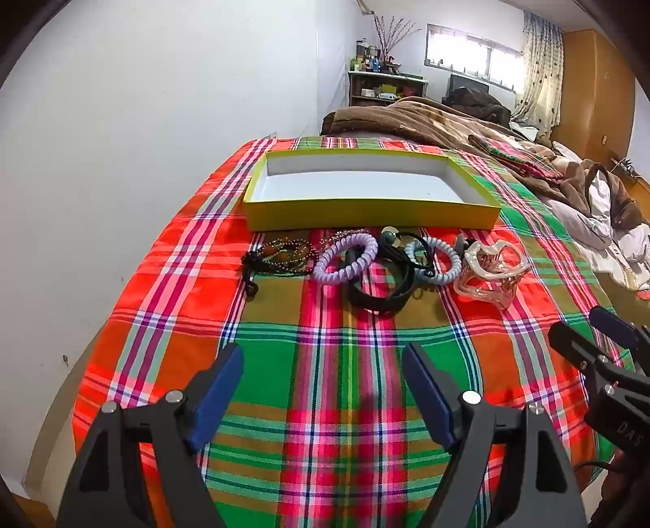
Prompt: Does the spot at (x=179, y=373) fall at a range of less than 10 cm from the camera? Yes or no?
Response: no

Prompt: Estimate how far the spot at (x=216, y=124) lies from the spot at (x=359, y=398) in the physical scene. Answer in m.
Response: 1.103 m

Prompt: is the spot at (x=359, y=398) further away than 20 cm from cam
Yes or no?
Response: no

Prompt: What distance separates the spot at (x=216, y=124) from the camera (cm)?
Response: 83.1 cm

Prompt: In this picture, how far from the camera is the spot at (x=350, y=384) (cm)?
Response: 13.5 cm

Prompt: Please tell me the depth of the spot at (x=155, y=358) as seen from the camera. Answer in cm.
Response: 14.1 cm

